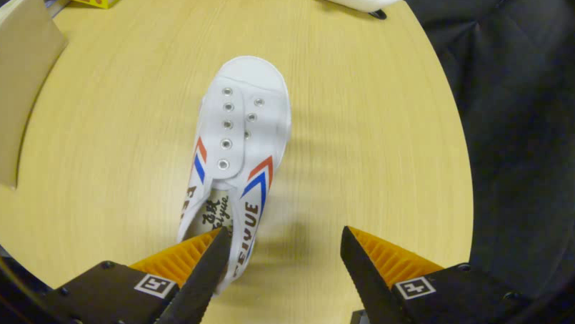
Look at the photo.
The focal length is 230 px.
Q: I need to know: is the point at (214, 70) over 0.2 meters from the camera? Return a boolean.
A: true
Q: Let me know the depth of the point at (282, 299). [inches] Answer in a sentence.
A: Measured from the camera, the point at (282, 299) is 7.3 inches away.
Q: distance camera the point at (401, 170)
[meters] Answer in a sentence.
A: From the lens, the point at (401, 170) is about 0.256 meters away.
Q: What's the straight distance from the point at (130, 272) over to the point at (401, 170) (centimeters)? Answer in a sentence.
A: The direct distance between the point at (130, 272) and the point at (401, 170) works out to 28.1 centimeters.
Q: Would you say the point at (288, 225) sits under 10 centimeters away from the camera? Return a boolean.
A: false
